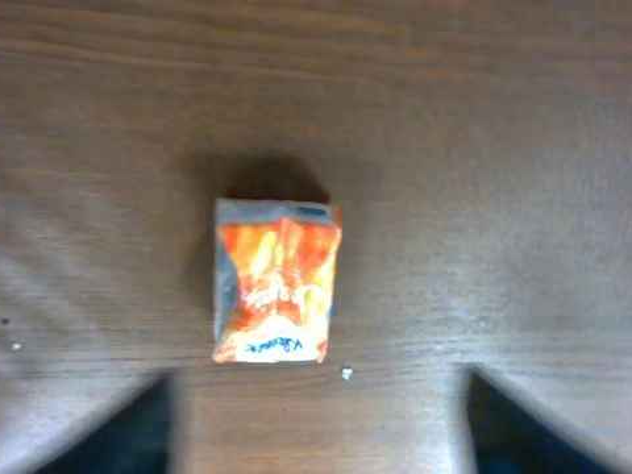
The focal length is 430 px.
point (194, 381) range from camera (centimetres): 23.7
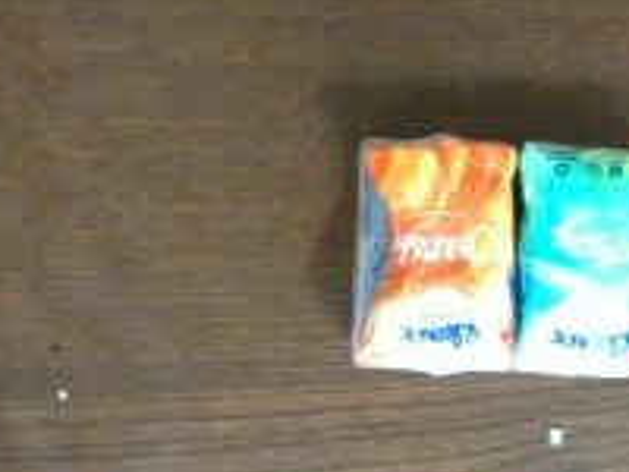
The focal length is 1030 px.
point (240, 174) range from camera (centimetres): 36.1
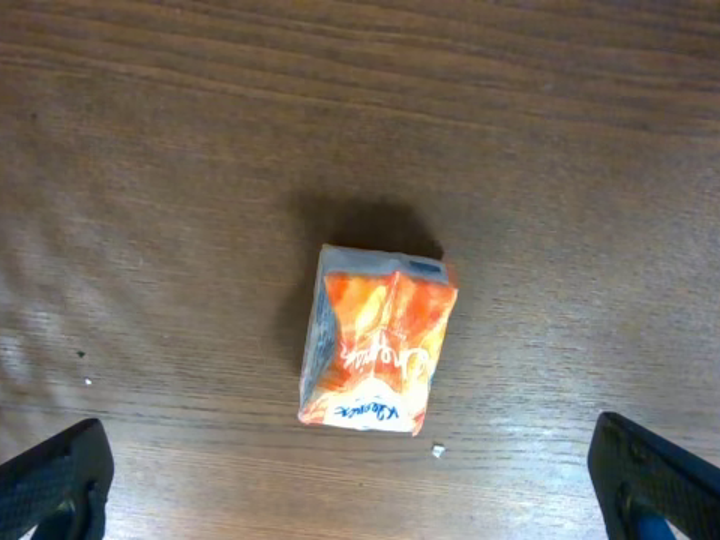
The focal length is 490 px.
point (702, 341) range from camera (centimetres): 21.3
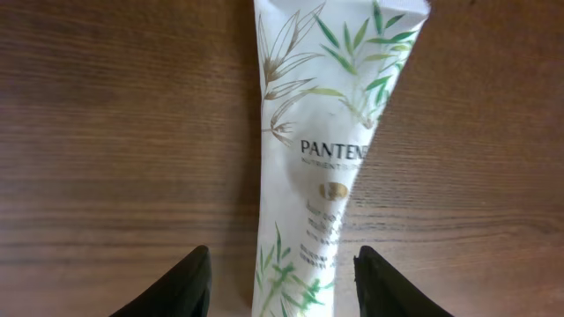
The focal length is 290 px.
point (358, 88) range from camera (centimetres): 10.7
